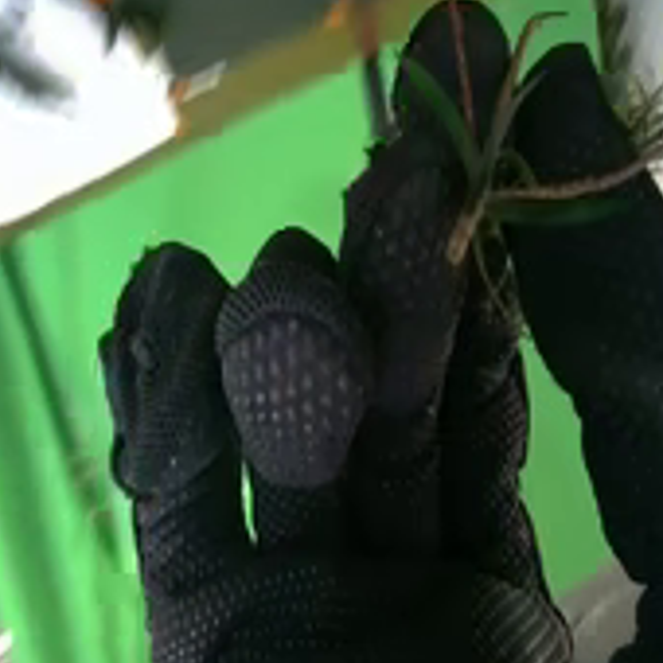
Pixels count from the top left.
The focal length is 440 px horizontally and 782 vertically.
**Question:** Need to know the nearer one: the spot at pixel (87,107) or the spot at pixel (68,590).
**Answer:** the spot at pixel (87,107)

**Question:** Let me check the distance from the spot at pixel (138,56) to the spot at pixel (72,466).
**Answer:** 1.22 m

**Question:** Order the spot at pixel (138,56) and the spot at pixel (37,622) by distance to the camera: which is closest?
**Answer:** the spot at pixel (138,56)

**Question:** Estimate the distance between the camera and the spot at pixel (72,466).
**Answer:** 1.24 m

**Question:** At what distance from the camera does the spot at pixel (13,497) appear?
**Answer:** 1.22 m

**Question:** What distance separates the spot at pixel (239,165) from the camera?
**Answer:** 1.23 m

